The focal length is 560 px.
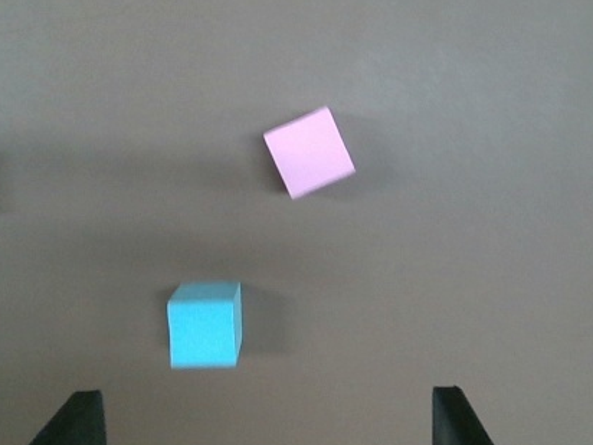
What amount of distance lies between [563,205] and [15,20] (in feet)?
1.822

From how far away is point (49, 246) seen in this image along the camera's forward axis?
1.840 feet

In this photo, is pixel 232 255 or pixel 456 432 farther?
pixel 232 255

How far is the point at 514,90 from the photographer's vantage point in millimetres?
514

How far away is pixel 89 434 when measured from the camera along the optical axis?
0.472 feet

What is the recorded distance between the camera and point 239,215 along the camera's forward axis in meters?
0.547

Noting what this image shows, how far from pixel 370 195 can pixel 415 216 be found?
0.158 feet

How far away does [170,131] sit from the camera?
53.6 cm

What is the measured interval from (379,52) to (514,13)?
130 millimetres

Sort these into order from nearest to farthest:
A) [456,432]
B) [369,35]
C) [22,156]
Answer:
[456,432] < [369,35] < [22,156]

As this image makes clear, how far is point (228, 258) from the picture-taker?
1.820 feet

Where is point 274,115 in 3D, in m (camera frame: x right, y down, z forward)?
(-0.021, -0.102, 0.529)

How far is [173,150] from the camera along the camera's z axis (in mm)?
539

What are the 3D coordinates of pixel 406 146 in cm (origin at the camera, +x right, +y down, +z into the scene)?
(10.5, -7.3, 52.8)

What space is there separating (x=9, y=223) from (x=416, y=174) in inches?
15.96

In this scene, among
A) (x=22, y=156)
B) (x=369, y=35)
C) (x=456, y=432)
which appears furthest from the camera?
(x=22, y=156)

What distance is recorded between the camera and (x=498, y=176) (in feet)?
1.734

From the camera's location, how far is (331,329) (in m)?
0.562

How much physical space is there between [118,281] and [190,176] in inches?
5.11

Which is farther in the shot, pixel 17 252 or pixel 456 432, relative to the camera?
pixel 17 252

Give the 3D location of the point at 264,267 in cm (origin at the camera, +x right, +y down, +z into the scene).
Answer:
(-3.2, 4.3, 55.5)

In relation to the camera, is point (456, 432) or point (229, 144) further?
point (229, 144)

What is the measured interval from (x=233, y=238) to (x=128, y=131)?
145 millimetres
